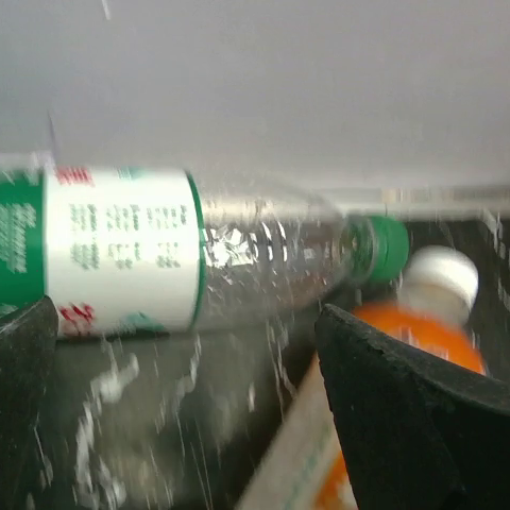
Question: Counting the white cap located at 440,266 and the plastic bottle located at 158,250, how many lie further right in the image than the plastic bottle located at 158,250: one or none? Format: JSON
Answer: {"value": "one"}

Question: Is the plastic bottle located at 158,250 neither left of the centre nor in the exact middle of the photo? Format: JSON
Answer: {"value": "no"}

